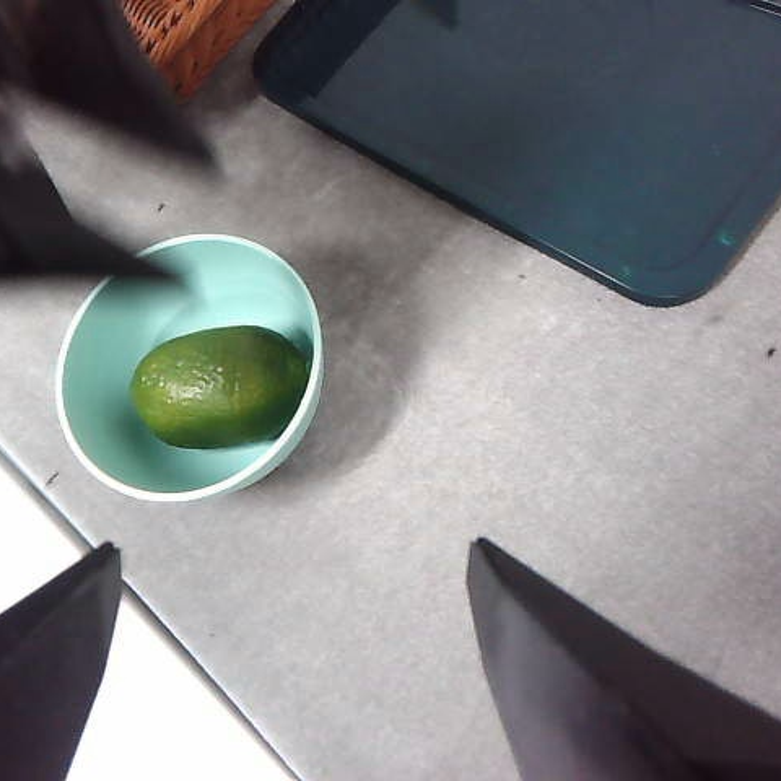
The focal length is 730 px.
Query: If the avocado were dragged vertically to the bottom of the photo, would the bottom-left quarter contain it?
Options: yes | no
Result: yes
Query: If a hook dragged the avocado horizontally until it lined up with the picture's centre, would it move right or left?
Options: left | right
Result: right
